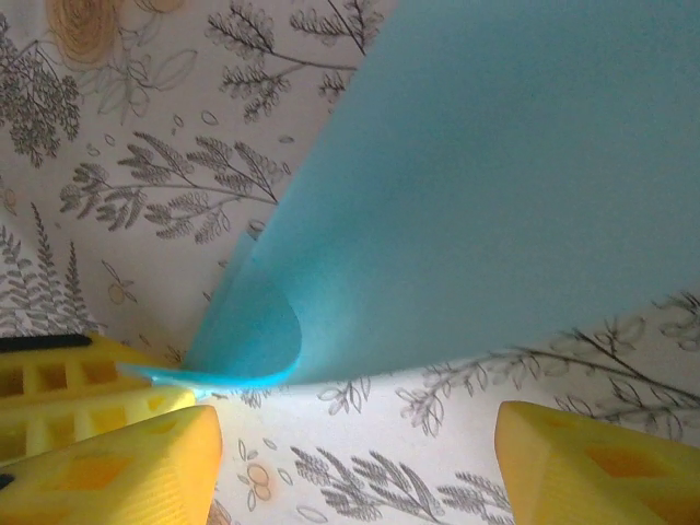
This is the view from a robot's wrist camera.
Query: Check if pixel (663, 195) is closer to camera than pixel (241, 388). Return a boolean.
Result: True
Query: Does pixel (340, 105) fall at a range of less than 0.06 metres from the camera? Return a boolean.
Result: False
Query: checking depth order, pixel (580, 190) or pixel (124, 393) nearer the camera?
Result: Pixel (580, 190)
